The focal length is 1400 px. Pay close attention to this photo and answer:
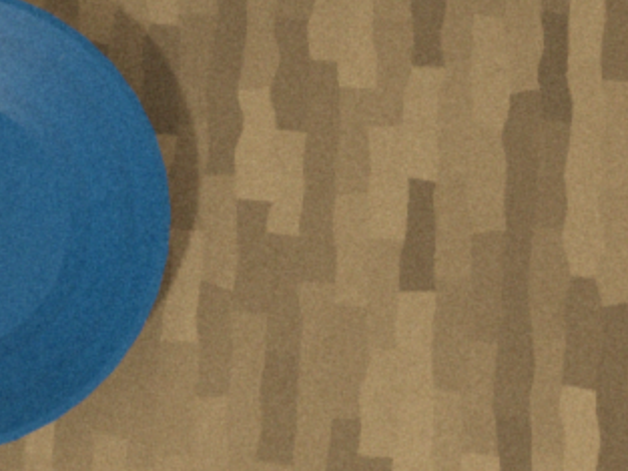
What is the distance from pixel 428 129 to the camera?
1.603ft

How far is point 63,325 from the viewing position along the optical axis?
1.492 ft

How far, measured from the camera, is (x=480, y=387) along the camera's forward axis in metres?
0.479

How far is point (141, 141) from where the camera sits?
0.453 meters

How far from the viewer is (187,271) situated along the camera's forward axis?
47.2cm

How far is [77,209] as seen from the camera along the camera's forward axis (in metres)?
0.464
